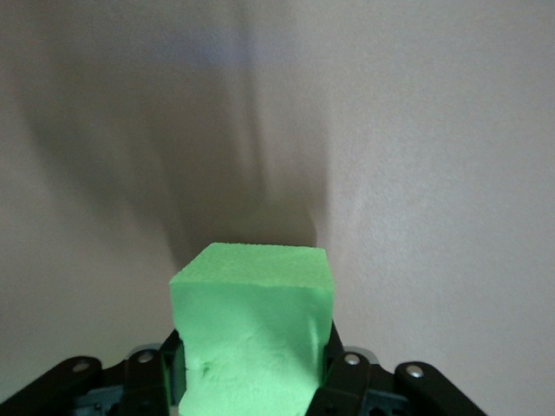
The range from the camera to point 324,401 is 8.7 cm.
From the viewpoint of this photo, point 255,166 is 17.2 cm away.
The distance between the lens and point 189,316 is 12.3 cm.
Point 64,178 is at a depth of 17.8 cm.
Measured in 3D, the distance from point 291,356 to point 64,178 is 14.9 cm.
